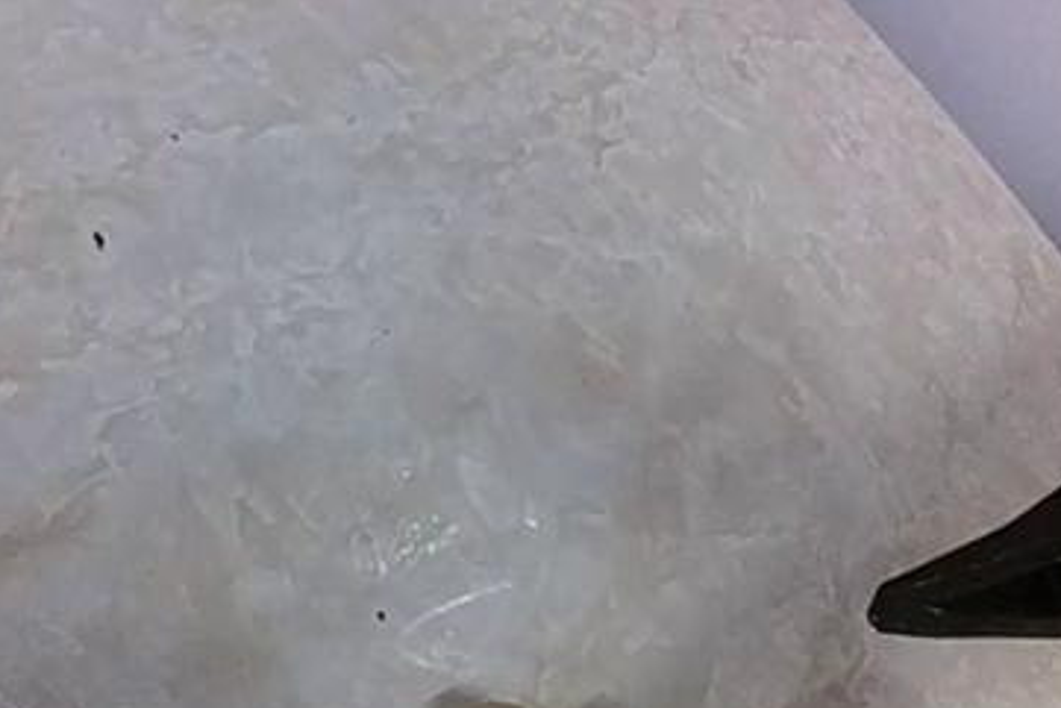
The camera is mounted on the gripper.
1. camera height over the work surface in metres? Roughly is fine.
0.26 metres
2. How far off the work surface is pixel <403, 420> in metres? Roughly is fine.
0.00 metres
